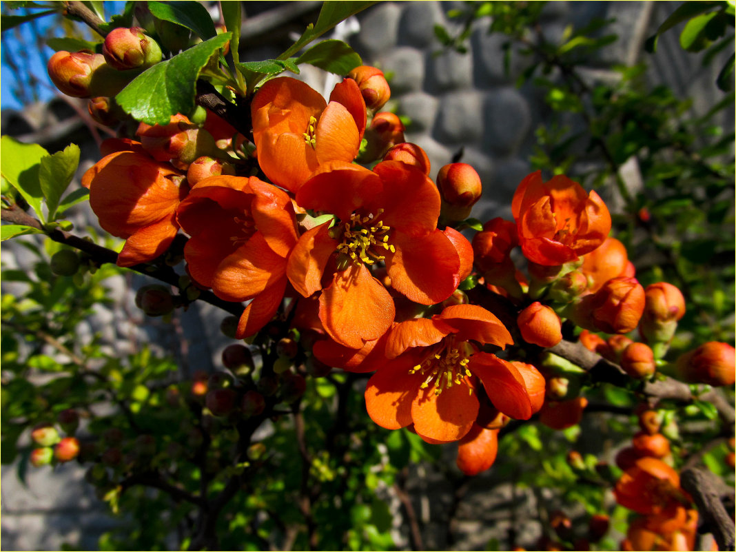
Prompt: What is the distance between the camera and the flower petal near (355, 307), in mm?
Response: About 105 millimetres

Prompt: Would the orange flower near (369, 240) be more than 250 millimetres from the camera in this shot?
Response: No

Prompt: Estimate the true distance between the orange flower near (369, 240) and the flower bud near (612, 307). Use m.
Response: About 0.060 metres

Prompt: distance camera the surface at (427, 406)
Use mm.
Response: About 118 millimetres

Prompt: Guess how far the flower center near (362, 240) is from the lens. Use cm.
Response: About 11.0 centimetres

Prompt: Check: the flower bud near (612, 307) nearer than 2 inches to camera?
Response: No

